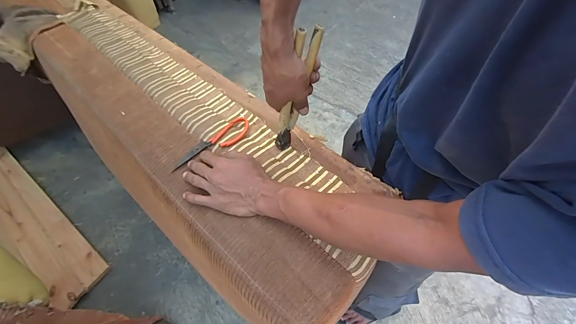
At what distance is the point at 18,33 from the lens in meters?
0.81

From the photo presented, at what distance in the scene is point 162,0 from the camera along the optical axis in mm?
2152

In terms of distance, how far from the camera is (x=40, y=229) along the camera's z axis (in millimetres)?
1218

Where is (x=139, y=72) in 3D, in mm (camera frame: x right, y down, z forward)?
(-358, -216, 666)

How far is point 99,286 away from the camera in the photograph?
1.11 m

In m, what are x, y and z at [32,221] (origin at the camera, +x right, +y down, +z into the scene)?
(-1.137, 0.263, 1.234)

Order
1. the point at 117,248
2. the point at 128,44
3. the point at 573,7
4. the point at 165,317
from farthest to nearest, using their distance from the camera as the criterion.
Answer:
the point at 117,248, the point at 165,317, the point at 128,44, the point at 573,7

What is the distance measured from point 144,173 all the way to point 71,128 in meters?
1.39

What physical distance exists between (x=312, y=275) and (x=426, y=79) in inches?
11.29

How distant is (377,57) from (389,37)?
0.850ft

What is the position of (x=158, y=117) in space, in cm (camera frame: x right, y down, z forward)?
(-27.4, -9.5, 58.6)

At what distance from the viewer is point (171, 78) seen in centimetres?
66.2

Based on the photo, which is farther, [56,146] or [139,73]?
[56,146]

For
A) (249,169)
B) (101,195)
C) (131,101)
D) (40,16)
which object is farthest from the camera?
(101,195)

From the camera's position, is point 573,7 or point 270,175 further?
point 270,175

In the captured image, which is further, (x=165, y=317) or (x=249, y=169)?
(x=165, y=317)

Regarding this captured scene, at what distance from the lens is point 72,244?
119.9 centimetres

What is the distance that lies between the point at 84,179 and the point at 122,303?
676 millimetres

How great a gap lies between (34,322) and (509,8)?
907 millimetres

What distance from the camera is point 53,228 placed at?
1232 millimetres

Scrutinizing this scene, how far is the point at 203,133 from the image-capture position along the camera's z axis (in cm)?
54.9

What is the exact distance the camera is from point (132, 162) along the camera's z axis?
56.1 centimetres

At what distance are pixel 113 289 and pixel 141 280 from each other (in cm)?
10.1
